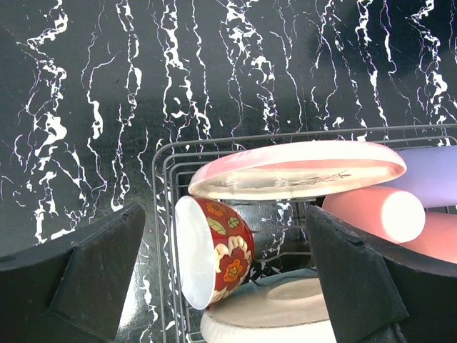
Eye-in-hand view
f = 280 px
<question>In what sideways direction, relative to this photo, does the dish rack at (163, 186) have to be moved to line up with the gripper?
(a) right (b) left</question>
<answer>(a) right</answer>
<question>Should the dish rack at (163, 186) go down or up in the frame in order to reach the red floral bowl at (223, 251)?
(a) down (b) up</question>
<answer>(a) down</answer>
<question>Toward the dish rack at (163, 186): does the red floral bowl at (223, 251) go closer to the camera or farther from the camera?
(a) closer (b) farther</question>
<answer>(b) farther</answer>
